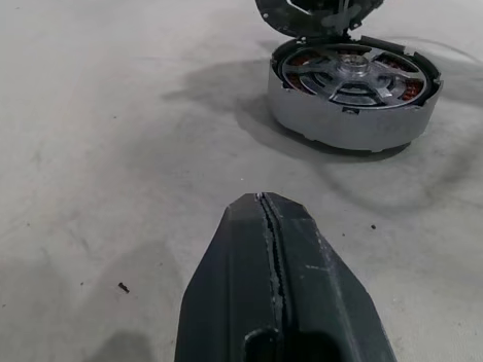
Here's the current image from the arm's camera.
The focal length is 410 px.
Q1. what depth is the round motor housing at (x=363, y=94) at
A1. 19.3 cm

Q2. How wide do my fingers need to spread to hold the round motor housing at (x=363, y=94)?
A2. 7.9 cm

